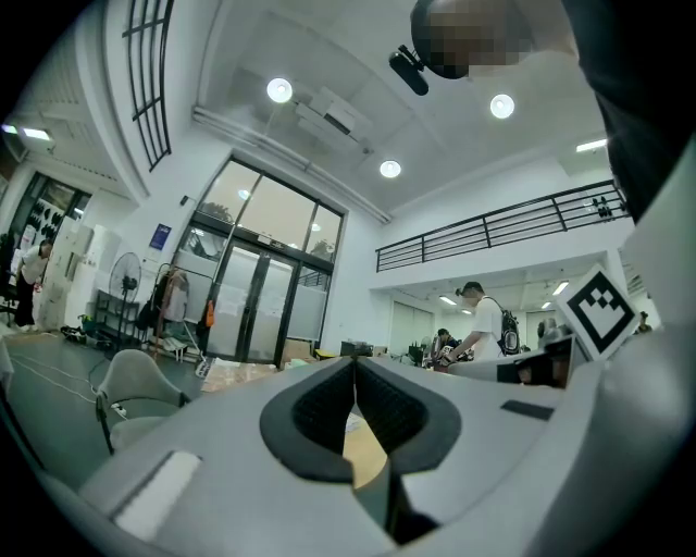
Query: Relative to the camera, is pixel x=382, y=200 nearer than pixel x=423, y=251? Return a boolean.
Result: False
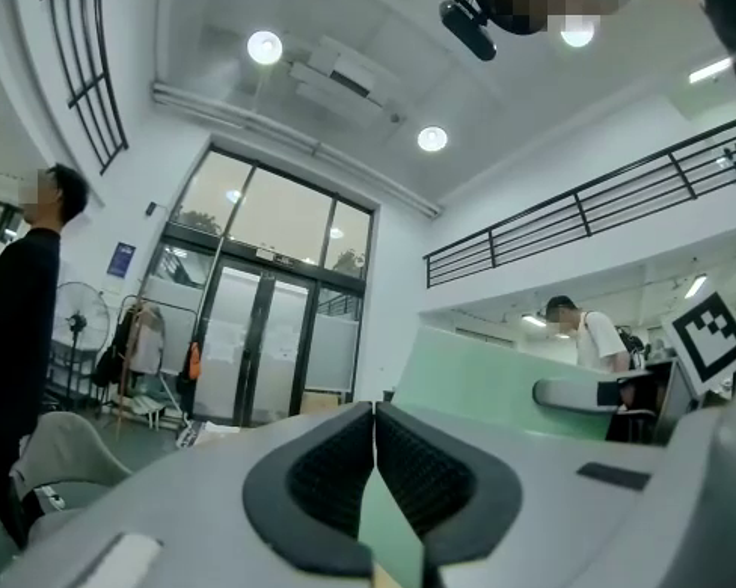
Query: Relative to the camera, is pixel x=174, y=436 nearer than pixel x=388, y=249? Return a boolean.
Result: True
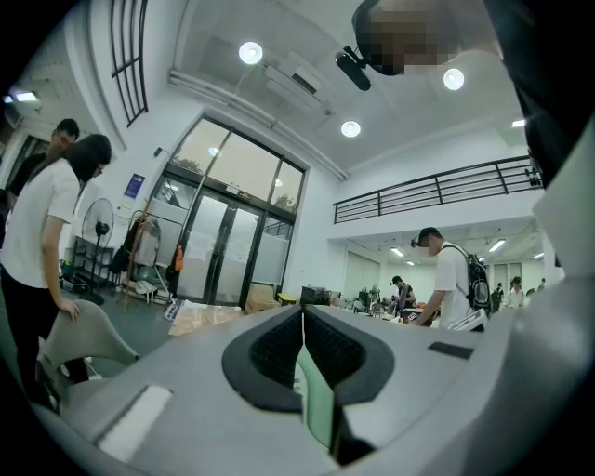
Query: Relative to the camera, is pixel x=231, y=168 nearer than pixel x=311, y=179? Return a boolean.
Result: True
